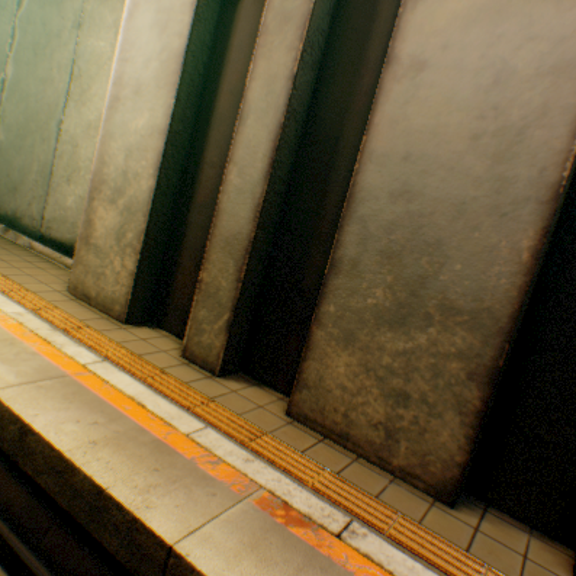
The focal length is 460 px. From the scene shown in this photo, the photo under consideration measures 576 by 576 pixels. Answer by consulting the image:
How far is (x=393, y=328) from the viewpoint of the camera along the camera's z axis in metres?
3.83

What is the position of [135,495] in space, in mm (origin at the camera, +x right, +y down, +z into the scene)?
(-912, 1258, 2933)

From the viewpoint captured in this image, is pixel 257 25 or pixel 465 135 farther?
pixel 257 25

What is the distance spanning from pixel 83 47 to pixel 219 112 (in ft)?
12.2

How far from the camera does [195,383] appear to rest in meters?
4.60

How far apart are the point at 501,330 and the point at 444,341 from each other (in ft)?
1.43

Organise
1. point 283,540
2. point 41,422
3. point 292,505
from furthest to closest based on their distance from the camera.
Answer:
point 41,422
point 292,505
point 283,540

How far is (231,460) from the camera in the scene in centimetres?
350

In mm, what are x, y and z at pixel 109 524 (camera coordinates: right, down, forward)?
(-1060, 1420, 2920)

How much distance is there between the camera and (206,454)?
11.6ft

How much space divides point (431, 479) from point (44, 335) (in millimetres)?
3885

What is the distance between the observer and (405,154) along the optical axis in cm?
375

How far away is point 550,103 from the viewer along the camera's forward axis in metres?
3.15

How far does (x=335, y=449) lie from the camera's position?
159 inches

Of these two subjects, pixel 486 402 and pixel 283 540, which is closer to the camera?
pixel 283 540

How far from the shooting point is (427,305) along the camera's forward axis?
12.0ft

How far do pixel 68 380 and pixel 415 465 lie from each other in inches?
117

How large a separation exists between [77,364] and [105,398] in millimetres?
652

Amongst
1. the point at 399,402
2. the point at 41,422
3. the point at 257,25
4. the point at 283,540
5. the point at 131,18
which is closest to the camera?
the point at 283,540

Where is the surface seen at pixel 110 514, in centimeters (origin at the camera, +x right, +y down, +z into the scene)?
(-105, 136, 291)

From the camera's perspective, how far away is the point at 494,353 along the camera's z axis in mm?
3393

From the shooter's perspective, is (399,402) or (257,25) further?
(257,25)

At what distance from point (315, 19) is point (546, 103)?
7.47ft
